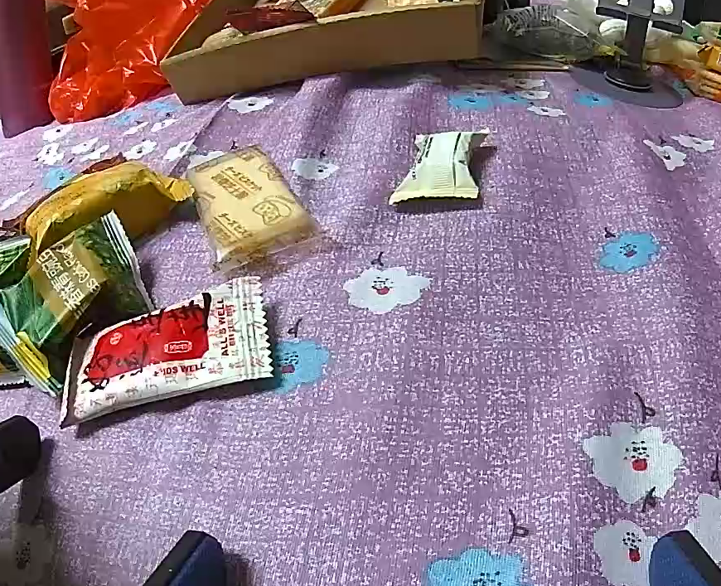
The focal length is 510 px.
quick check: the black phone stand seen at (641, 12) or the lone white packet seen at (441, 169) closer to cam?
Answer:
That would be the lone white packet.
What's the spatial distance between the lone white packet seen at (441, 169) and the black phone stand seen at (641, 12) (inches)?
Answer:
Estimated: 8.5 inches.
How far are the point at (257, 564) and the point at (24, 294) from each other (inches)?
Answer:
My estimate is 5.0 inches.
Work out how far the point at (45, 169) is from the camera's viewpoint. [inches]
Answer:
Roughly 12.0 inches.
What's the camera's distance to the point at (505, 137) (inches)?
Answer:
Maybe 9.2 inches.
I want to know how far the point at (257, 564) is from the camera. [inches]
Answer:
4.1 inches, roughly.
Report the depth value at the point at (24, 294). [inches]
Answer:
Roughly 6.1 inches from the viewpoint.
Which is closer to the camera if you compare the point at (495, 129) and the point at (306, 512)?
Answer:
Pretty sure it's the point at (306, 512).
